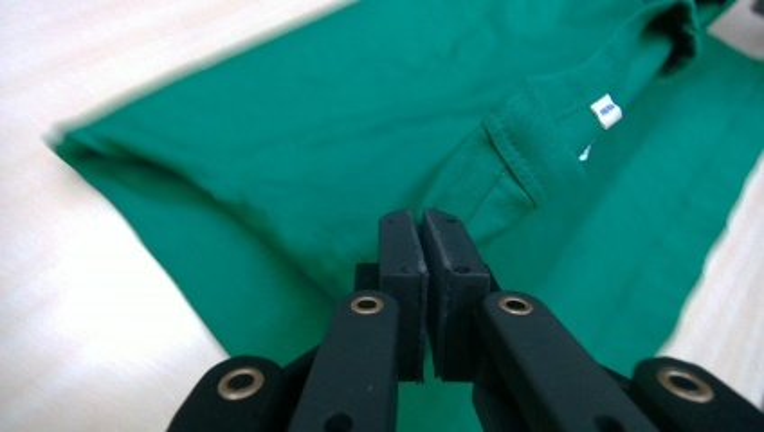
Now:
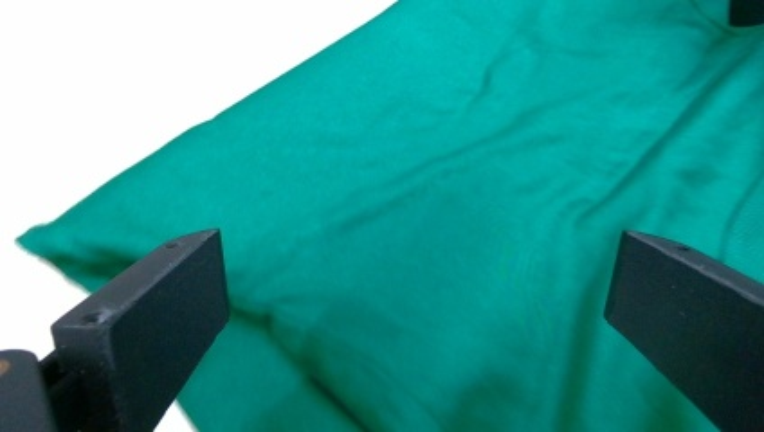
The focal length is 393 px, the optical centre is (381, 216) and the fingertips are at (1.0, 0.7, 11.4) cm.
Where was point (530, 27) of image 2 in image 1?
[496, 15]
